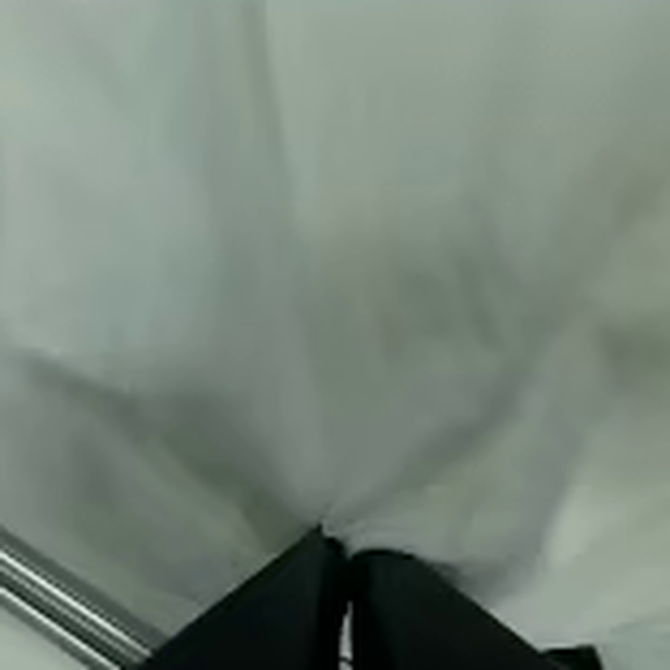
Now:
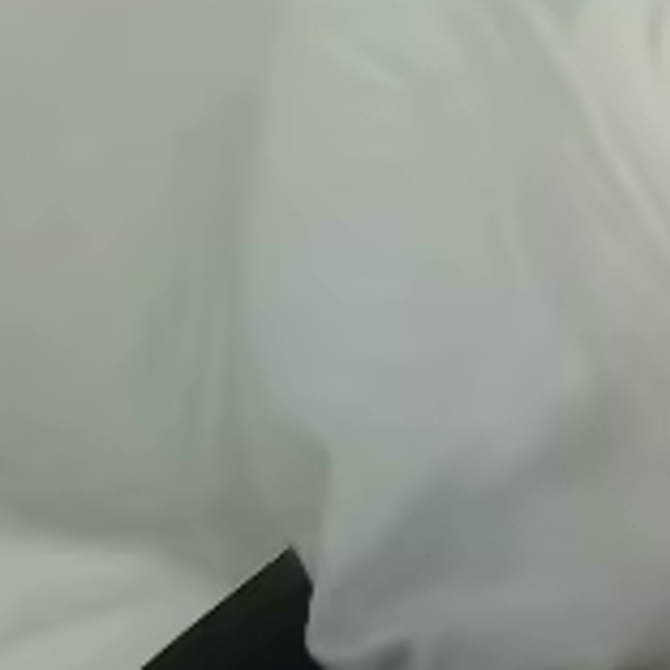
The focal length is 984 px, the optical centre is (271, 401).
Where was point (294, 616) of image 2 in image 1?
on the gripper
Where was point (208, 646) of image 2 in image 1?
on the gripper
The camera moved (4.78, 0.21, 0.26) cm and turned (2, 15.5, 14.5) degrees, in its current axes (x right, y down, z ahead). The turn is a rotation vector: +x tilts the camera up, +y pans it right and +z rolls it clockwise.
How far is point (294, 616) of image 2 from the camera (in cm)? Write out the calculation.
In image 1: it moves with the camera, so can't triangulate
Estimated depth: about 12.9 cm
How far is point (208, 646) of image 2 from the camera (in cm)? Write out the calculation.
In image 1: it moves with the camera, so can't triangulate
Estimated depth: about 11.9 cm
